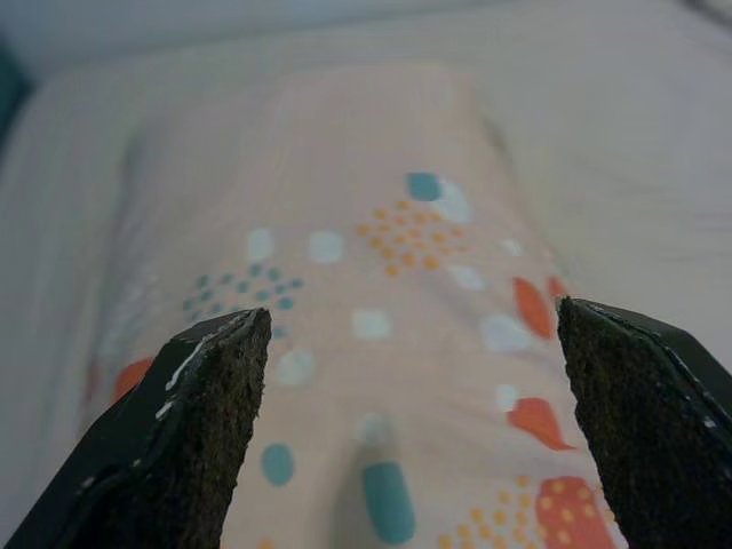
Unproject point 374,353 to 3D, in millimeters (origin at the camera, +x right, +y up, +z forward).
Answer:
(1, -37, 215)

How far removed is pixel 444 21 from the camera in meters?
0.822

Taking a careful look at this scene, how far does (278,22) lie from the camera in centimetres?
83.6

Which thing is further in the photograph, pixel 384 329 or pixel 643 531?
pixel 384 329

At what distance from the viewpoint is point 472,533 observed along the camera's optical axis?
0.170m

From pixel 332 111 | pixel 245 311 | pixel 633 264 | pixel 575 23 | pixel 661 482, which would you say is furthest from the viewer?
pixel 575 23

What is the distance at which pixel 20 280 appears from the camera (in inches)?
19.19

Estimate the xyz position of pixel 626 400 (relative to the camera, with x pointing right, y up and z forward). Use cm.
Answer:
(4.4, -2.2, 7.9)

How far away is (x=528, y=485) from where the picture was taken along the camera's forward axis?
7.23 inches

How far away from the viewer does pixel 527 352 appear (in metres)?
0.220

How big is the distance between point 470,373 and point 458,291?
4.2 centimetres

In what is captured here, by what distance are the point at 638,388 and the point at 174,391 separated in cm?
7.3

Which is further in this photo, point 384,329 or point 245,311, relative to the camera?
point 384,329

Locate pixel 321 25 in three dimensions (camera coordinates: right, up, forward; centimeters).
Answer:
(-9.2, 45.3, 84.1)

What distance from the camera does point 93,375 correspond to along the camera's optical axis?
0.838 ft

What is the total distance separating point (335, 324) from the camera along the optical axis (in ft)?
0.725

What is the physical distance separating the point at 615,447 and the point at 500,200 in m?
0.206

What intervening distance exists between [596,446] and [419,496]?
104 mm

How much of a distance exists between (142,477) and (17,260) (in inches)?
22.62

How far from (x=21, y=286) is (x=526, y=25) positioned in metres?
0.842

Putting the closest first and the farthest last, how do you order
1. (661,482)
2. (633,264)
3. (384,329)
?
(661,482), (384,329), (633,264)

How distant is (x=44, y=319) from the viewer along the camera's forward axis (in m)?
0.455
